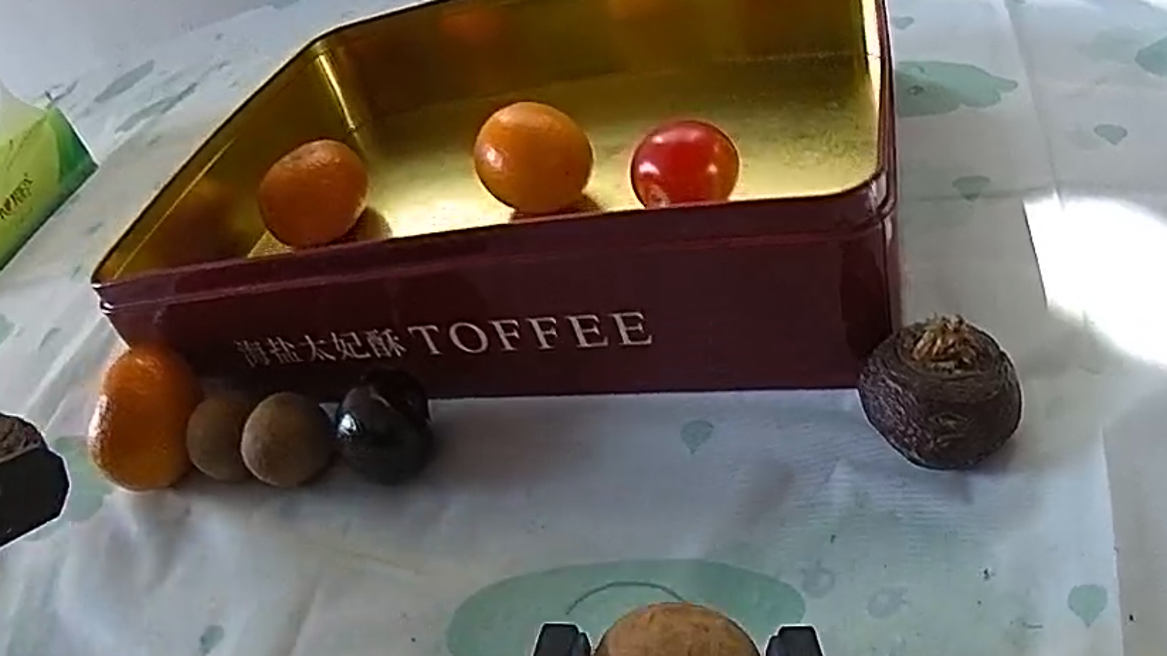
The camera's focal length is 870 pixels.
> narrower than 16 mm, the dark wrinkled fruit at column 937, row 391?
No.
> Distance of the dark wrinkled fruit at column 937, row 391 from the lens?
166 mm or so.
